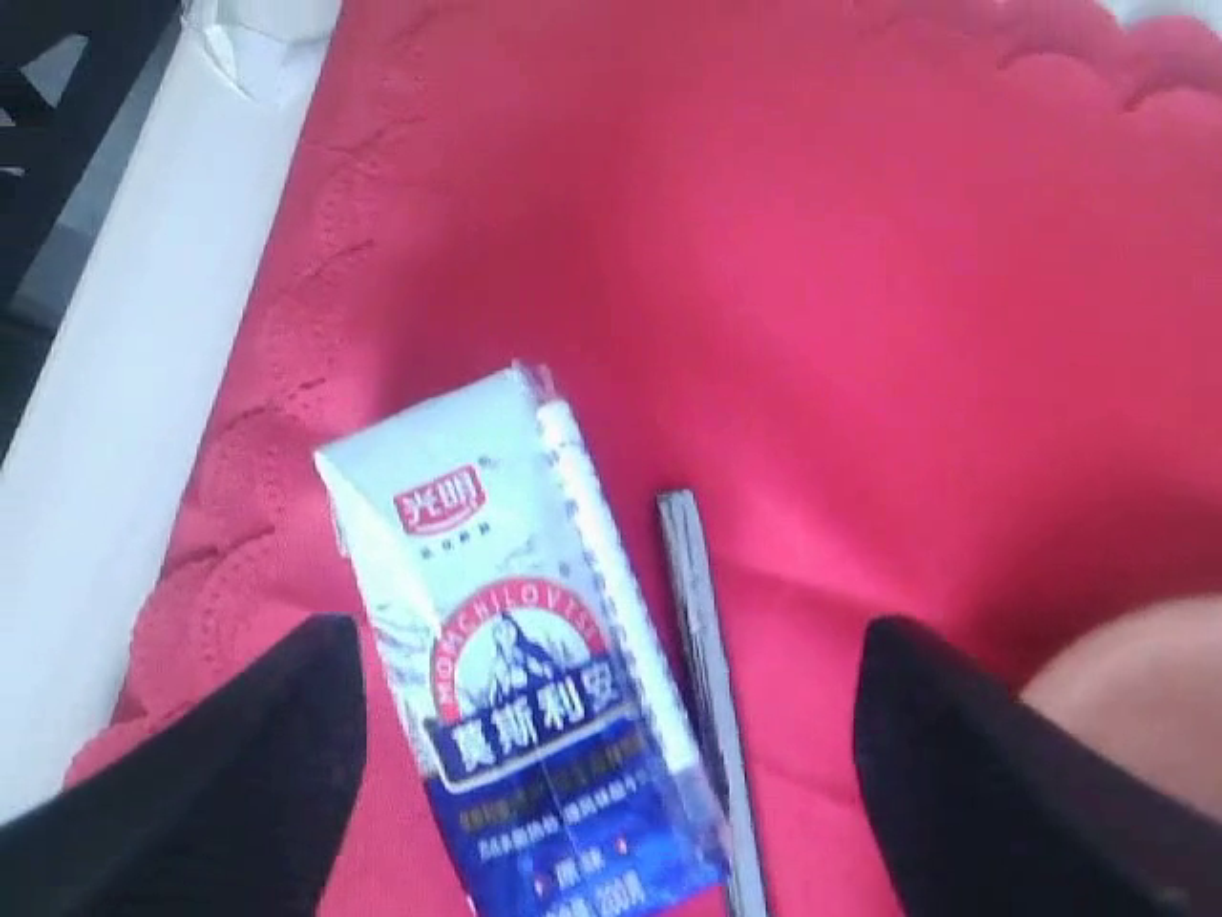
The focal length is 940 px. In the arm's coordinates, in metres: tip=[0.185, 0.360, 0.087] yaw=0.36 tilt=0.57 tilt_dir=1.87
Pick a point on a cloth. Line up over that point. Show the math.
Cloth: pixel (860, 268)
Going straight down, the gripper lands at: (597, 665)
Gap right in the picture ≈ 0.072 m
Gap up in the picture ≈ 0.102 m
Picture right, in the arm's axes = (cos(yaw), sin(yaw)) = (cos(0.36), sin(0.36)) = (0.936, 0.352)
Picture up, in the arm's axes = (-sin(yaw), cos(yaw)) = (-0.352, 0.936)
Move = gap right × picture right + gap up × picture up = 0.072 × (0.936, 0.352) + 0.102 × (-0.352, 0.936) = (0.031, 0.121) m
Goal = tip + move = (0.185, 0.360) + (0.031, 0.121) = (0.216, 0.481) m
Length of the move = √(0.031² + 0.121²) = 0.125 m
Lined up already (within 0.02 m)? 0.125 ≥ 0.02, so no
